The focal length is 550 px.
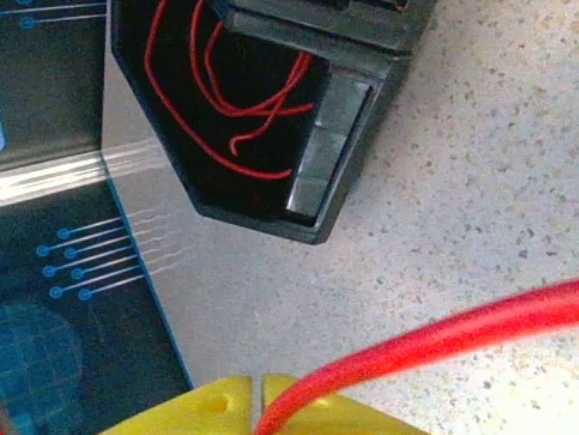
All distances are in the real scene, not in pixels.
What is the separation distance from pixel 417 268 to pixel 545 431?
0.278 feet

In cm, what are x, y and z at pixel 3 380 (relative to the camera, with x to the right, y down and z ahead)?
(-39.5, 22.6, 74.0)

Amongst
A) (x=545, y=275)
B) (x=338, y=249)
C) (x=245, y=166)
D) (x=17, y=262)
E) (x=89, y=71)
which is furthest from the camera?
(x=17, y=262)

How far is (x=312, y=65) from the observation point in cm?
27.5

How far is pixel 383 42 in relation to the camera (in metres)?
0.192

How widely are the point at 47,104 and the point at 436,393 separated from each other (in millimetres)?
684

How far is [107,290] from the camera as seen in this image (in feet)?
2.771

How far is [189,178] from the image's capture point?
0.942 feet

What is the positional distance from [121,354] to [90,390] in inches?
2.60

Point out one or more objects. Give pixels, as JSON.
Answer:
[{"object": "single red strand", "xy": [505, 314]}]

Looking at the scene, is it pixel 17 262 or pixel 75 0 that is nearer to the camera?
pixel 75 0

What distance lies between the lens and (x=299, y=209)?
10.77 inches

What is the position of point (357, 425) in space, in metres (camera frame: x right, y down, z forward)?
(0.009, 0.027, 0.074)

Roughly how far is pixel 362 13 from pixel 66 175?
812 mm

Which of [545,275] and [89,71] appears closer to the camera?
[545,275]

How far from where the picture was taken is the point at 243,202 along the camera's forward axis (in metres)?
0.281

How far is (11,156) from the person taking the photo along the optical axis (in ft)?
2.718

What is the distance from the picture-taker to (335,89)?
21.6 centimetres
